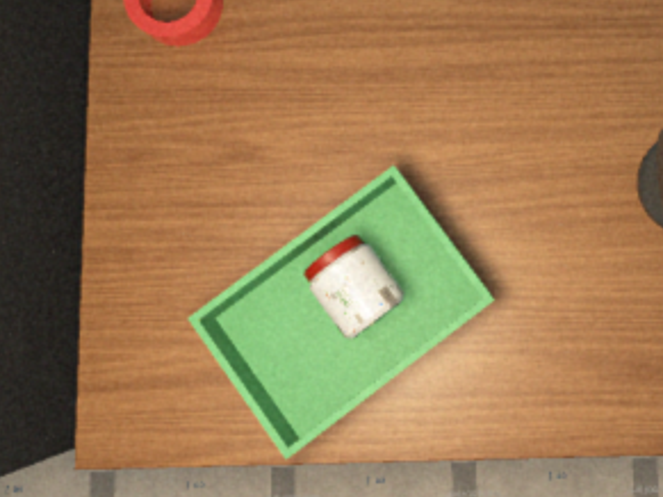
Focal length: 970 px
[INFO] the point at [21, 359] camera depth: 4.5 feet
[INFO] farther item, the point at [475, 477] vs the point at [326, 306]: the point at [475, 477]
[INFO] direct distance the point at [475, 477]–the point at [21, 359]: 2.7 feet
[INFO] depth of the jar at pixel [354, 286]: 3.7 feet
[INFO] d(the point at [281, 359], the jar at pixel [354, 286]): 0.5 feet
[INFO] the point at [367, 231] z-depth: 4.0 feet
